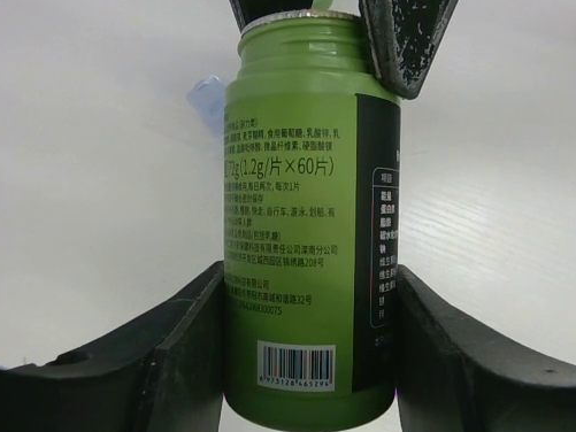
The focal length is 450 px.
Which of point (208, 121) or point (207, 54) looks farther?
point (207, 54)

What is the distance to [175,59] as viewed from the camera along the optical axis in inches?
15.35

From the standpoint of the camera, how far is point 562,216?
33.0cm

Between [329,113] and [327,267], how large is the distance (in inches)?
1.46

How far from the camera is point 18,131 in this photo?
0.381 meters

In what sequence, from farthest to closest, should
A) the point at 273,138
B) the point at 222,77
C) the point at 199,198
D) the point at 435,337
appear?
the point at 222,77 → the point at 199,198 → the point at 273,138 → the point at 435,337

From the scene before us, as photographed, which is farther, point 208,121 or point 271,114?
point 208,121

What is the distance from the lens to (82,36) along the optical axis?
403mm

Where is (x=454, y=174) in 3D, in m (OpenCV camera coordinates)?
(0.130, -0.033, 0.345)

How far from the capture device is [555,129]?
350 millimetres

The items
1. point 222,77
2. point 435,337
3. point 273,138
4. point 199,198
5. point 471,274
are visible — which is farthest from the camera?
point 222,77

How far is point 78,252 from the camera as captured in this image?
1.144 ft

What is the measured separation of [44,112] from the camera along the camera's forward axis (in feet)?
1.261

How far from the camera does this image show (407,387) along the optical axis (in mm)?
113

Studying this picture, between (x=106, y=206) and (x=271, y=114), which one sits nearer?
(x=271, y=114)

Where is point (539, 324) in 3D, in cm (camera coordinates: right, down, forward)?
(18.0, 7.8, 31.1)

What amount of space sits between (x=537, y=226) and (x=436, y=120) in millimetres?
114

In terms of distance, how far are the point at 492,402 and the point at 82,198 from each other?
0.357m

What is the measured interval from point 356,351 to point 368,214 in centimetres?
3.4

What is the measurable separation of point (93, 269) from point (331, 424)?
0.284m

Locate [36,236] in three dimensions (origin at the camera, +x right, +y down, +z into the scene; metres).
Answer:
(-0.195, 0.016, 0.355)

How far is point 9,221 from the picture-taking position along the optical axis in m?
0.359

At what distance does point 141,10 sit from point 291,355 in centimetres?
39.2
